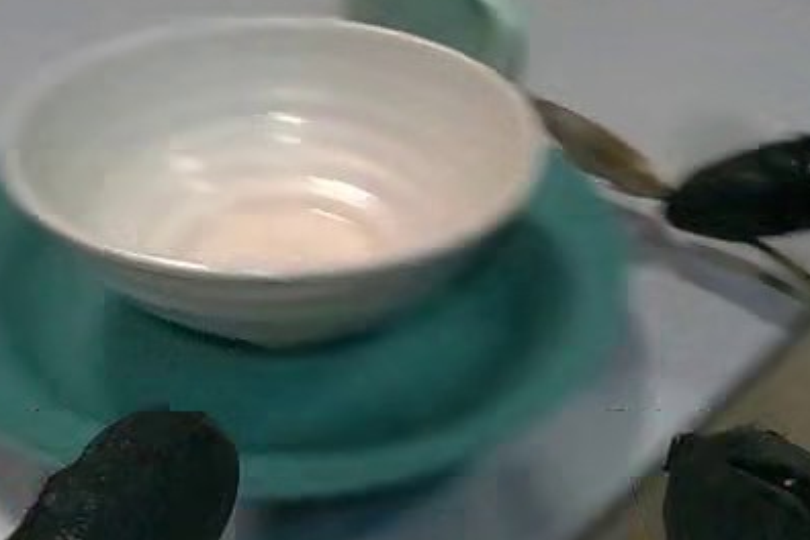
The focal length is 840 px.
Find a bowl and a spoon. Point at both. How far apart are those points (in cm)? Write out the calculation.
Bowl: at (281, 178), depth ≈ 29.3 cm
Spoon: at (586, 142), depth ≈ 33.1 cm
Gap in the image plane ≈ 11.8 cm
Depth gap = 33.1 - 29.3 = 3.8 cm
Total distance = √(gap in the image plane² + depth gap²) = √(11.8² + 3.8²) = 12.4 cm
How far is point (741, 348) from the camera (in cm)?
27.8
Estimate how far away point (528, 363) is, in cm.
24.3
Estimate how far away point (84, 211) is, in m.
0.243
